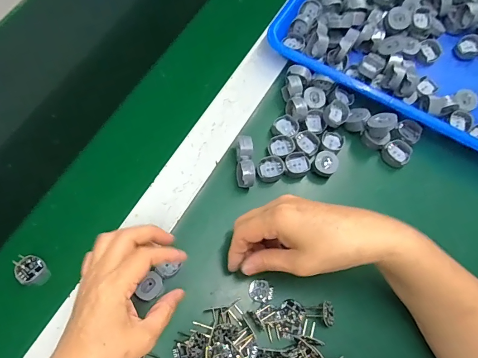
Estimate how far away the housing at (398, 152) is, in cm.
40.9
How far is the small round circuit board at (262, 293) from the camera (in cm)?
36.0
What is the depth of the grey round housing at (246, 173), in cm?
38.3
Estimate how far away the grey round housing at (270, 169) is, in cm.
39.6
